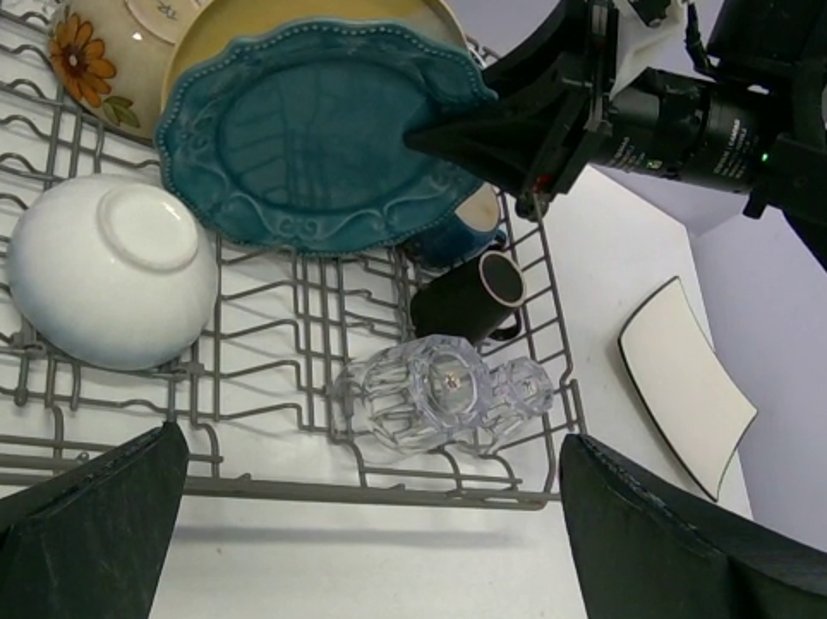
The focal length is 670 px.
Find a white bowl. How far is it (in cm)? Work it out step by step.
Pixel: (112, 266)
Endpoints: (41, 197), (187, 344)
Apparent span = sqrt((187 - 41)**2 + (344 - 197)**2) = 207 px
Real span ~ 10.9 cm
Distance from the camera = focal length * real span / apparent span = 670 * 10.9 / 207 = 35.3 cm
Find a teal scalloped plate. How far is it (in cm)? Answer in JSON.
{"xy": [280, 132], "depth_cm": 40.3}
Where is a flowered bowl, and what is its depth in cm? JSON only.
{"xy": [115, 30], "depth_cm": 41.3}
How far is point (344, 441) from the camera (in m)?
0.48
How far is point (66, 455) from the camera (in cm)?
36.7
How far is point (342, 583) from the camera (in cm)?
44.9
